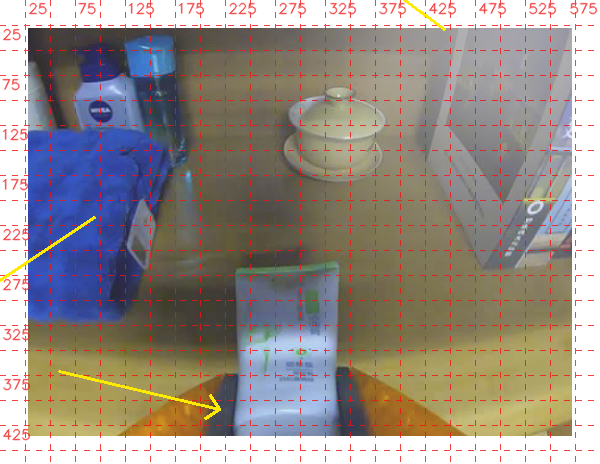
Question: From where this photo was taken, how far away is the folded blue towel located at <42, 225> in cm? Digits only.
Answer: 24.1

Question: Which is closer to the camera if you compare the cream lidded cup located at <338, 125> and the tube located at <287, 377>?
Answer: tube

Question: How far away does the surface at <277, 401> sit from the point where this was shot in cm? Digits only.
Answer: 11.7

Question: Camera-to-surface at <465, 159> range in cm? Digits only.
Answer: 33.5

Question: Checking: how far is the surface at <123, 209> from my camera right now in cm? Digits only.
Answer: 26.7

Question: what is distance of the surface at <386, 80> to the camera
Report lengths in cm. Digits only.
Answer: 39.9

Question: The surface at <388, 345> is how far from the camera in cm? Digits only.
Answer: 25.6

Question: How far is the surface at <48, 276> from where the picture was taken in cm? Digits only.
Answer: 22.0

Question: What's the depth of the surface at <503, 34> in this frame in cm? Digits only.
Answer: 24.4

